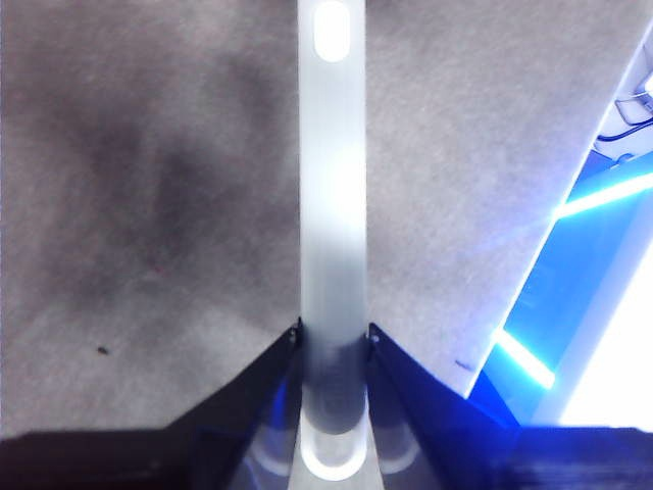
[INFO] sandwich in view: No
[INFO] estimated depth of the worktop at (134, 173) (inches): 8.0
